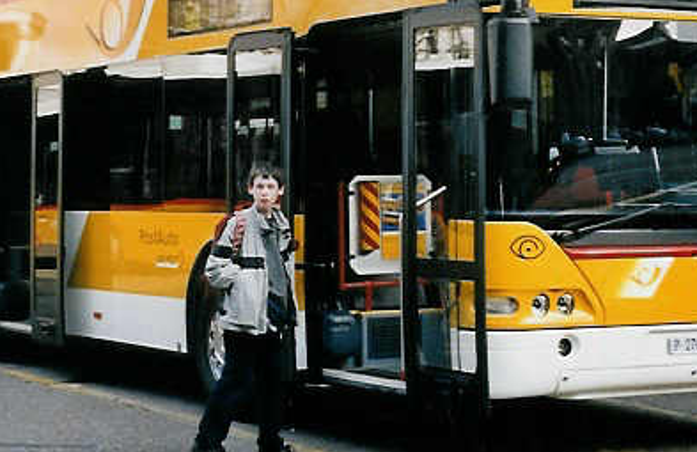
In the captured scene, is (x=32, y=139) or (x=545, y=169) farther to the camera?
(x=32, y=139)

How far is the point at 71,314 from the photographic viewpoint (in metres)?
14.6

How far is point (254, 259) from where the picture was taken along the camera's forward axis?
979cm

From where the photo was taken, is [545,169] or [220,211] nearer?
[545,169]

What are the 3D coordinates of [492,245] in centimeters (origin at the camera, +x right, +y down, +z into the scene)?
(73, 10, 957)

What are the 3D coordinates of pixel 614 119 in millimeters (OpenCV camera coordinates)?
(1380, -553, 9717)

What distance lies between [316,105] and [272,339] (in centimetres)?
190

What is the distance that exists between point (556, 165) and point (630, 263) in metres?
0.67

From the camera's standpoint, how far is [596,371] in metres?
9.74

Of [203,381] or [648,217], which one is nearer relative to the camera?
[648,217]

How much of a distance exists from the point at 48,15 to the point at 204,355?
3.82 metres

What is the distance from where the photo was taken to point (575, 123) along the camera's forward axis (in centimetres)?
964

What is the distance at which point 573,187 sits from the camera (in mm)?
9657

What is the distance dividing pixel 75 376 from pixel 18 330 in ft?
3.13

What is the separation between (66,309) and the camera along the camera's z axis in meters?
14.7

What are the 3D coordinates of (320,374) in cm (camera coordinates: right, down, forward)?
(-17, 88, 1119)

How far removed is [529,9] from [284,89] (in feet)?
7.92

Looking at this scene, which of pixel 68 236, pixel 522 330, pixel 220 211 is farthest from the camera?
pixel 68 236

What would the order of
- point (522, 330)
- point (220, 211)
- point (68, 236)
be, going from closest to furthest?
point (522, 330)
point (220, 211)
point (68, 236)

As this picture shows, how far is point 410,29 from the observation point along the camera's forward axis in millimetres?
10108

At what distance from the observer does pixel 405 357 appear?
33.6ft

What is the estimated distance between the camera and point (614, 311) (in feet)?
32.0

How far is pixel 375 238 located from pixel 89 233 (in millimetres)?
4135
